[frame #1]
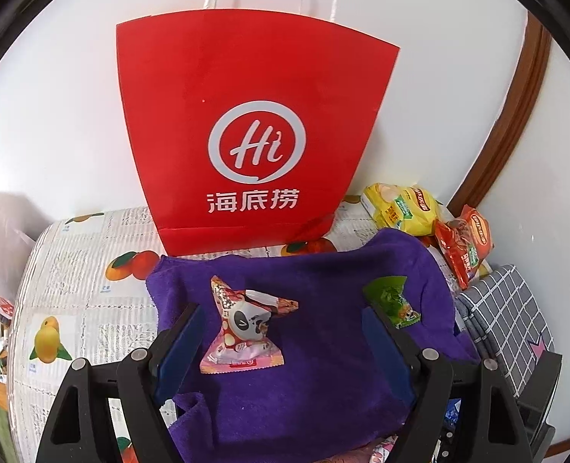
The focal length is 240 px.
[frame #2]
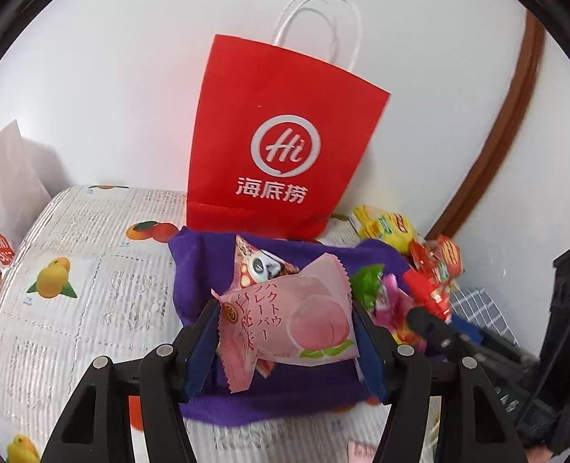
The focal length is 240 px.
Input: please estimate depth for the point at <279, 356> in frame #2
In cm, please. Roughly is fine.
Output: 10 cm.
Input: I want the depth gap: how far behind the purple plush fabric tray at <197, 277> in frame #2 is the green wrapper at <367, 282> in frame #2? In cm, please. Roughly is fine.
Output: 6 cm.
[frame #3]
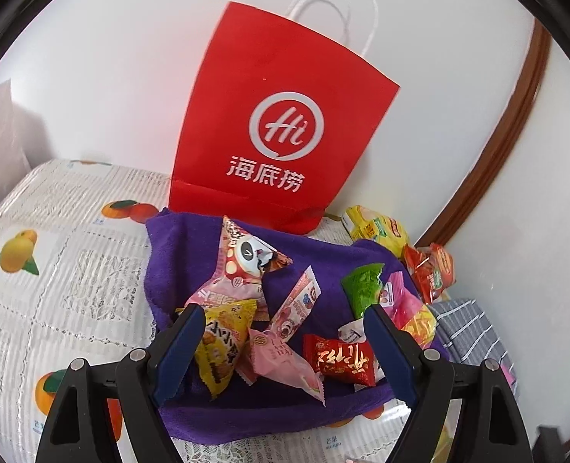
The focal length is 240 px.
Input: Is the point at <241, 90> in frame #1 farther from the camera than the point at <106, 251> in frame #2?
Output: No.
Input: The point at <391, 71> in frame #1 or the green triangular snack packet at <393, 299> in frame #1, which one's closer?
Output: The point at <391, 71> in frame #1.
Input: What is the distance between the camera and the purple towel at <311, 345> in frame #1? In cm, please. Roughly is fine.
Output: 22 cm.
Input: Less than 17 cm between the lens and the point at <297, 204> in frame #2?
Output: No.
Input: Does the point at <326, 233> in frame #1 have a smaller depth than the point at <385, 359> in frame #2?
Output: No.
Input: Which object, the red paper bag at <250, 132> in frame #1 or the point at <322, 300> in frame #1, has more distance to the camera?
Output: The point at <322, 300> in frame #1.
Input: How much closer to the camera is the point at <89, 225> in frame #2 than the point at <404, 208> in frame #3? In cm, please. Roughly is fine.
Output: 28 cm.
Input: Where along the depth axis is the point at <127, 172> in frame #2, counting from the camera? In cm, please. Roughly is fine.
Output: 35 cm.
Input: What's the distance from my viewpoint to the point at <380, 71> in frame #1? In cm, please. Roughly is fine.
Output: 16 cm.
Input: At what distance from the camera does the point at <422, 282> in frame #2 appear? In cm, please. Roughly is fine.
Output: 18 cm.
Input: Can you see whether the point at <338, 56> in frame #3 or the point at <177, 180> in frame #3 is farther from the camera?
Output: The point at <177, 180> in frame #3.
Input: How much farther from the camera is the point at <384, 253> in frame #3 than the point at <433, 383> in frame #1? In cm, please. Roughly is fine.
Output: 31 cm.
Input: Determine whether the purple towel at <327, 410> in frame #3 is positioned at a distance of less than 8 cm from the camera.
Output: No.
